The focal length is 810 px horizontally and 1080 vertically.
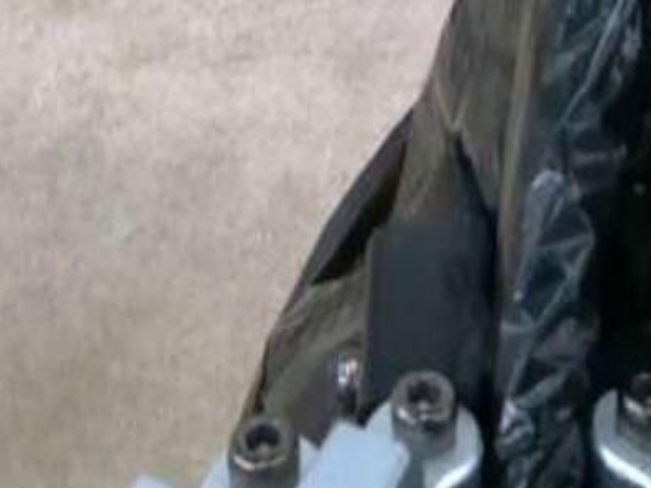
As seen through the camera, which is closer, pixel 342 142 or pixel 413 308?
pixel 413 308

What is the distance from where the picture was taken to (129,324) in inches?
29.36

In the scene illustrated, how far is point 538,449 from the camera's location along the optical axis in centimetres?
10.0

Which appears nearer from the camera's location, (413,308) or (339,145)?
(413,308)

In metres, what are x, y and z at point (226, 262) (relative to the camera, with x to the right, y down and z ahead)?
(-0.092, 0.012, 0.784)

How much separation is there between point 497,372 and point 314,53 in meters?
0.905

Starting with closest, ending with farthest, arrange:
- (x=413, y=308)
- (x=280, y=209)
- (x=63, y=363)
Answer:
(x=413, y=308)
(x=63, y=363)
(x=280, y=209)

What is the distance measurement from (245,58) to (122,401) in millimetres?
399

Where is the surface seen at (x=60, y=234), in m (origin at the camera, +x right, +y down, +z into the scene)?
(-0.256, -0.008, 0.817)

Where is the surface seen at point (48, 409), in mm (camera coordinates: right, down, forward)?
(-226, 102, 695)

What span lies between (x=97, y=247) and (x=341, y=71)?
0.324 meters

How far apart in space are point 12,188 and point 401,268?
2.664ft

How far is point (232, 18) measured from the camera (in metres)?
1.040

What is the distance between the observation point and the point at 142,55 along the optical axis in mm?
996

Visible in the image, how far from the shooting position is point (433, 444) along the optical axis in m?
0.100

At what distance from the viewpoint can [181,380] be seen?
0.705m

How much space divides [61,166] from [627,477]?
84.6 centimetres

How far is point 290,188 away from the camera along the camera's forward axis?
84.1 cm

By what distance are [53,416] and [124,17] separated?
0.483 metres

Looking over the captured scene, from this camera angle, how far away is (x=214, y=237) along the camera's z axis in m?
0.803

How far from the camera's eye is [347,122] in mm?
904

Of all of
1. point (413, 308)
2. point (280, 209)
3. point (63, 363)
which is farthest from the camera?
point (280, 209)
